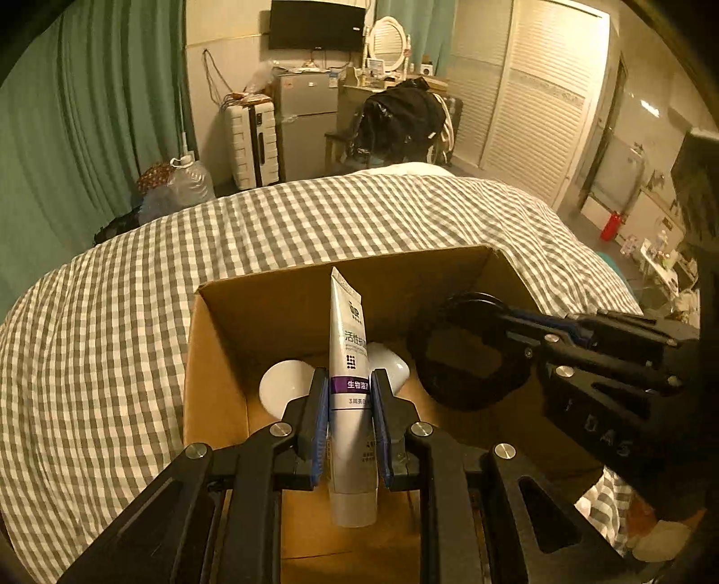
Using a camera-centered coordinate system with x forward, y left, z up, where is the white toothpaste tube, in centimeters? Answer: (11.3, 0.0, -2.0)
